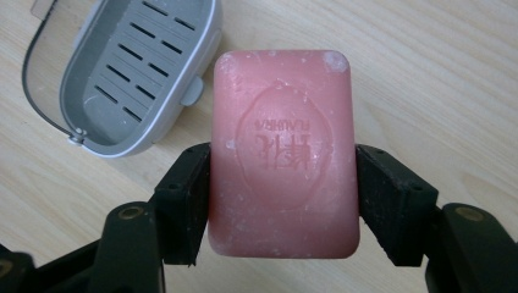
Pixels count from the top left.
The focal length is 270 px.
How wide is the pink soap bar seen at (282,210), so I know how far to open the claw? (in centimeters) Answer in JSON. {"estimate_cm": 4.8}
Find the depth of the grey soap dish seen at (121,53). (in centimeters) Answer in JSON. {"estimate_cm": 17.3}
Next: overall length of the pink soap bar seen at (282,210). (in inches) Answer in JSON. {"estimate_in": 2.7}
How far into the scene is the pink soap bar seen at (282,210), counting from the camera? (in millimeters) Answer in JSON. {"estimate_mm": 85}
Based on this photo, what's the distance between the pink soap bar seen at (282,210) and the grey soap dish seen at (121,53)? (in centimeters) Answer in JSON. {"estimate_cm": 15.5}
